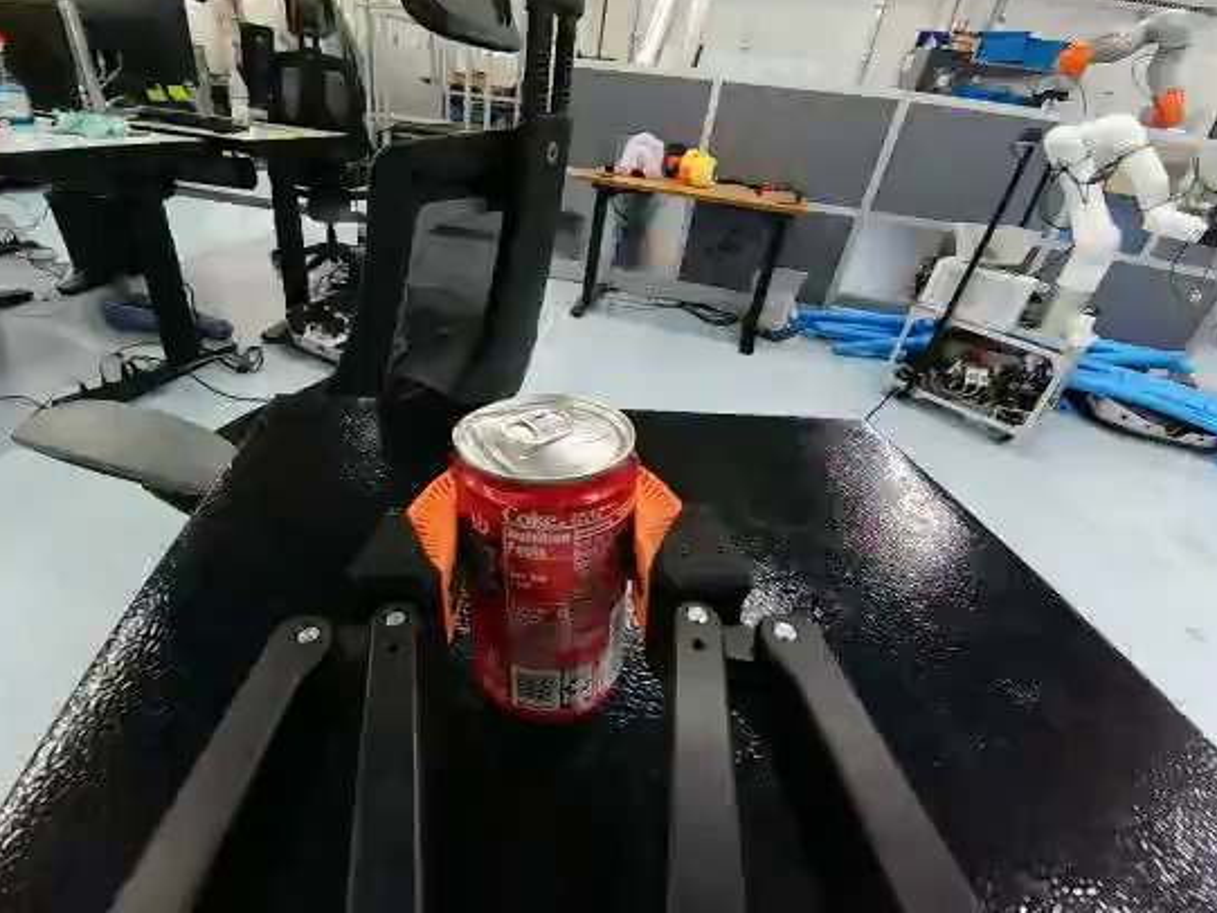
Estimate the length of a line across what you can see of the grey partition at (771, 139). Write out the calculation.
True size ≈ 75.9 cm
Endpoints: (714, 131), (877, 154)
Size in the image = √((877 - 714)² + (154 - 131)²) = 165 px
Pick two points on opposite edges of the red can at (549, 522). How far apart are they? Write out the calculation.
True size ≈ 11.1 cm
Endpoints: (542, 396), (560, 718)
Size in the image = √((560 - 542)² + (718 - 396)²) = 323 px
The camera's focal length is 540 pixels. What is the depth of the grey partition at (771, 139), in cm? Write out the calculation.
Depth = focal length × true size / size in the image = 540 × 75.9 / 165 = 248.4 cm
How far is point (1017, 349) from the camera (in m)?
2.08
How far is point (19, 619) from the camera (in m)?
1.08
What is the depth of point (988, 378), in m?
2.16
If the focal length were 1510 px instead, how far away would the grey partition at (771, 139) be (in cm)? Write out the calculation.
Depth = focal length × true size / size in the image = 1510 × 75.9 / 165 = 694.6 cm
